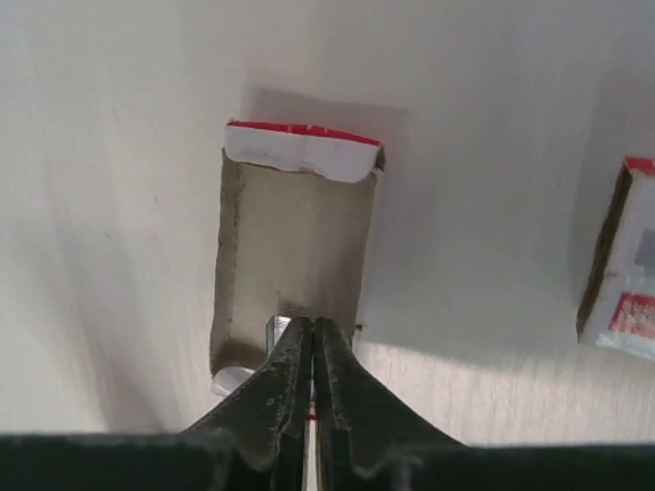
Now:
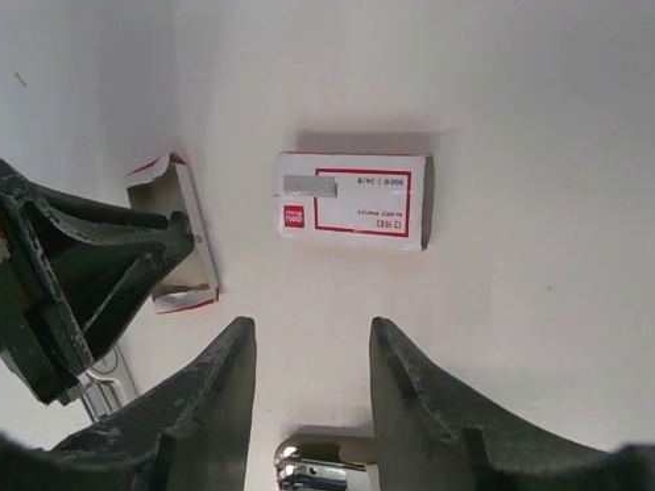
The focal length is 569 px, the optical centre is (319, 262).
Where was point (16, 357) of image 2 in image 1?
moved
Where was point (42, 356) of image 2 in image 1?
moved
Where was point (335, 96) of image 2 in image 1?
out of view
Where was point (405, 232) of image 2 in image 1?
out of view
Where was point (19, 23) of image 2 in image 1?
out of view
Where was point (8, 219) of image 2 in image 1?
moved
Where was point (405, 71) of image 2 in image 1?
out of view
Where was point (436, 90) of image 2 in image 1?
out of view
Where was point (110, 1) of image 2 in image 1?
out of view
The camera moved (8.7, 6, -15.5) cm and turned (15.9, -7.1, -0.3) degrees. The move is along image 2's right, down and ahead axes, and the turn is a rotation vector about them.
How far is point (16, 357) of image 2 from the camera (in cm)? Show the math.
Same point in image 1: it moved, so can't triangulate
Depth ≈ 20.0 cm
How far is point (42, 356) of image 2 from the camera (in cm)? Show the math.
Same point in image 1: it moved, so can't triangulate
Depth ≈ 20.9 cm
